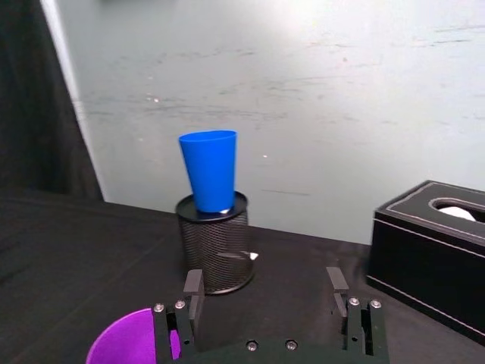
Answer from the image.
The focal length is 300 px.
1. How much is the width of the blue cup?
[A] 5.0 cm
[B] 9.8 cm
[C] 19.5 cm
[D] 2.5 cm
[A] 5.0 cm
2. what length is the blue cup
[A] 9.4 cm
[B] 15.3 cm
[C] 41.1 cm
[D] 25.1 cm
[A] 9.4 cm
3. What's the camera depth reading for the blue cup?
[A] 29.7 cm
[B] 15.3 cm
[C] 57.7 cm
[A] 29.7 cm
